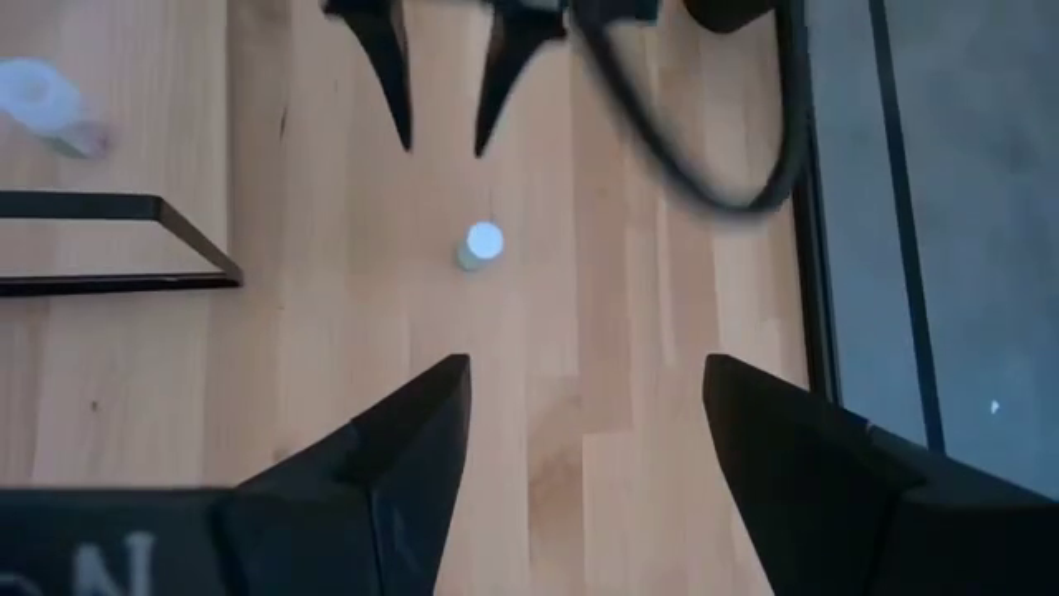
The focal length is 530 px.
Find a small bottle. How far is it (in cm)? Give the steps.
Location: (42, 101)
Endpoints: (33, 133), (72, 82)
Size in pixels = √((72 − 33)² + (133 − 82)²) = 64 px
Real size ≈ 3.4 cm
Distance = focal length × real size ÷ size in pixels = 530 × 3.4 ÷ 64 = 28.2 cm
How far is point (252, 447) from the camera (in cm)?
37.3
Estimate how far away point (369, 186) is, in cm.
42.4
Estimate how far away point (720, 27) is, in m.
0.530
